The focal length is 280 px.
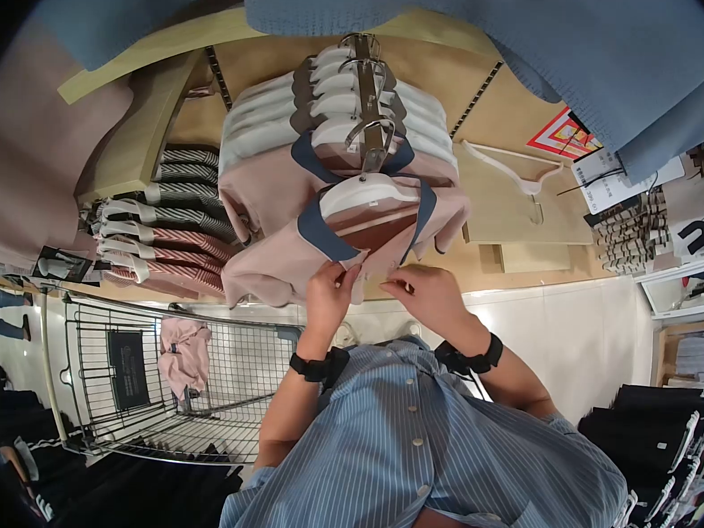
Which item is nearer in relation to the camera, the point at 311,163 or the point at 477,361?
the point at 477,361

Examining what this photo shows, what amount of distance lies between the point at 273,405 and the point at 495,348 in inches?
13.33

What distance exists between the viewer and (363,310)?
4.654ft

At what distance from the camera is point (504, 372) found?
0.332 m

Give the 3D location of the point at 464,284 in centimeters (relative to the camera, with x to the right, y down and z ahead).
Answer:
(67.0, 12.5, 154.3)

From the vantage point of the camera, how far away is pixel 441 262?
157.2 cm

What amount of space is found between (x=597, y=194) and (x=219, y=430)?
1064mm

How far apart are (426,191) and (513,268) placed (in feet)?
4.434

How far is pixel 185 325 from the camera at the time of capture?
0.868 metres

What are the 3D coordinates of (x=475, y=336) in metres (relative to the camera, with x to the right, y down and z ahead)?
(0.169, 0.102, 0.345)

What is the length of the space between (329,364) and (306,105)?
0.404 meters

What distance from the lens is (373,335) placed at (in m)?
1.436

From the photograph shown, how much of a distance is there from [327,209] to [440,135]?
0.320 meters

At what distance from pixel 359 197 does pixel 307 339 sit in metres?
0.216

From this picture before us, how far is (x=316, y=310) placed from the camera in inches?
15.45

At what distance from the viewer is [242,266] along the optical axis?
38.3 cm

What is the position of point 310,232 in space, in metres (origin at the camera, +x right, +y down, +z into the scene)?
(-0.053, -0.041, 0.352)

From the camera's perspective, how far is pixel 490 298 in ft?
4.948

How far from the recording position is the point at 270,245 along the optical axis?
1.207ft
